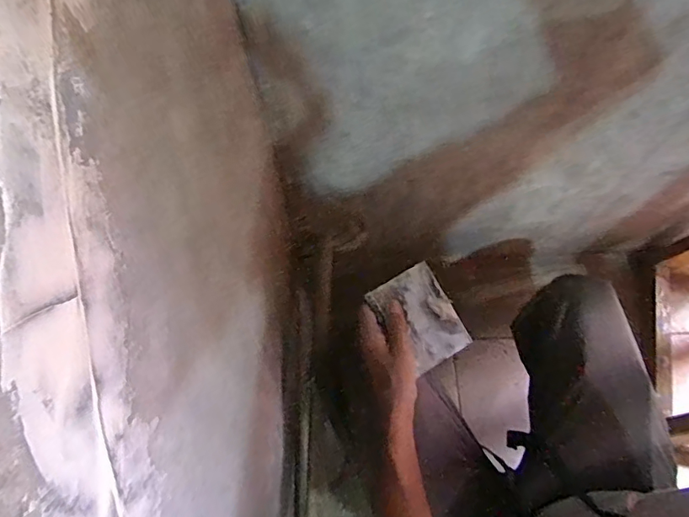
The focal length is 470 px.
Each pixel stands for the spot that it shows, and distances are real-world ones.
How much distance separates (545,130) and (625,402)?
0.362 meters

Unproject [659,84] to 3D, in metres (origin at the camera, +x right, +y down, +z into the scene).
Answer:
(0.357, -0.197, 0.532)

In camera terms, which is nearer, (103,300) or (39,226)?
(39,226)

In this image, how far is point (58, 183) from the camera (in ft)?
0.526

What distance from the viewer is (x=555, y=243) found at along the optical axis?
0.925m

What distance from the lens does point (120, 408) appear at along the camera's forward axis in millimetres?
198

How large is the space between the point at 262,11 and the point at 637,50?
38.5cm

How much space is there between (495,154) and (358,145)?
195 millimetres

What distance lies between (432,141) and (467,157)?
0.069 metres

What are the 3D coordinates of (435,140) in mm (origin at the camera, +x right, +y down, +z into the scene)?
(120, -155, 616)

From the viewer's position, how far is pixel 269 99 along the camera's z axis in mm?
512

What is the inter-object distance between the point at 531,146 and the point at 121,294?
582 millimetres

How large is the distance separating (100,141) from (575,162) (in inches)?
25.56

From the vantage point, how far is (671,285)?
36.48 inches

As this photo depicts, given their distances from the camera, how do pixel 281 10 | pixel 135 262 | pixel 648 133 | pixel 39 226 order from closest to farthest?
pixel 39 226 → pixel 135 262 → pixel 281 10 → pixel 648 133

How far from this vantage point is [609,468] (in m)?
0.574

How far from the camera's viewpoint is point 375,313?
58.3 centimetres

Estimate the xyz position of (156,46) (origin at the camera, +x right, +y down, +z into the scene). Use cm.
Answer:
(-10.3, -11.5, 25.6)

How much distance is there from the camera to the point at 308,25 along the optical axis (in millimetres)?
438

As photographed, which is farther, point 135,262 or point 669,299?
point 669,299

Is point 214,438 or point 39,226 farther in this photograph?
point 214,438

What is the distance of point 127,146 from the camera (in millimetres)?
215

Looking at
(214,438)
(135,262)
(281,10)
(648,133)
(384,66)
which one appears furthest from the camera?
(648,133)
